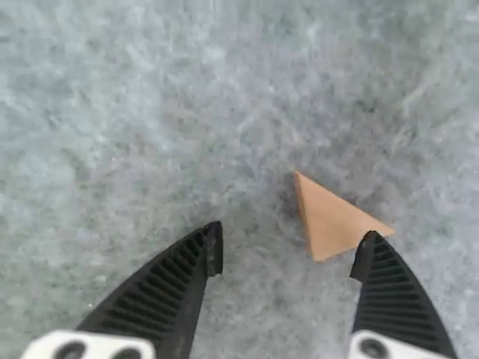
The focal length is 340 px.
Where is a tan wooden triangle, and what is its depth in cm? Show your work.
Pixel: (329, 218)
Endpoints: (312, 254), (344, 200)
Size in the image = √((344 - 312)² + (254 - 200)²) = 63 px
True size ≈ 2.4 cm
Distance from the camera = focal length × true size / size in the image = 340 × 2.4 / 63 = 13.0 cm
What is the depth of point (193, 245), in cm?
10.9
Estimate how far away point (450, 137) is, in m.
0.14
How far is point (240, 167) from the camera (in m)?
0.12
